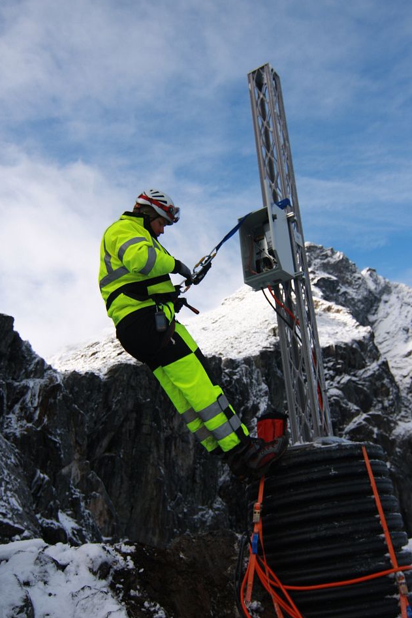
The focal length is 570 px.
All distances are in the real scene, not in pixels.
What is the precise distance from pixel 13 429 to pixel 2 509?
43.6 feet

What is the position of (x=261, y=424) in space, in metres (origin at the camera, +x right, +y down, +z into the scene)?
(0.43, 0.90, 4.41)

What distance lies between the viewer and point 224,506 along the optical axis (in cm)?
4088

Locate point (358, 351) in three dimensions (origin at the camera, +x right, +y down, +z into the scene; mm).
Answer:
(17753, 4951, 66235)

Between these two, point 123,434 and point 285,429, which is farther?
point 123,434

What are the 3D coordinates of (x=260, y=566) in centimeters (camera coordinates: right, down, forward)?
(37, 174, 383)

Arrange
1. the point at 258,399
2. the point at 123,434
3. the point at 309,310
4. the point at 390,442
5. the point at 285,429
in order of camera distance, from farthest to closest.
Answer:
the point at 390,442 > the point at 258,399 > the point at 123,434 > the point at 309,310 > the point at 285,429

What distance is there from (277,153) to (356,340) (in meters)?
63.9

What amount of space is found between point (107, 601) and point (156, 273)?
2291mm

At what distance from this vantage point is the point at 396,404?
70.4 metres

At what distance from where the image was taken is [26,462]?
71.3 feet

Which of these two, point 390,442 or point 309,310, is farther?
point 390,442

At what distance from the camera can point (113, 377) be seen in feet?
117

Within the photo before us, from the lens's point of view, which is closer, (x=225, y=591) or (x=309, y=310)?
(x=225, y=591)

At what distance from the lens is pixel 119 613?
2.71 meters

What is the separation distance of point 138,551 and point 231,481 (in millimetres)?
40032

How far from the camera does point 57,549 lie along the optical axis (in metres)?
3.36

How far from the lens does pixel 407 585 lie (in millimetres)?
3693

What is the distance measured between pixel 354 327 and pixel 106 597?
7547 cm

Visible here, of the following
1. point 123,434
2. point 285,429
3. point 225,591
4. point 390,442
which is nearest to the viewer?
point 225,591

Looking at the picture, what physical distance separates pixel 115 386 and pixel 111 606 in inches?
1308

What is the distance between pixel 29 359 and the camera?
25.4 meters

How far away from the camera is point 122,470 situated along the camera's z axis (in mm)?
34188
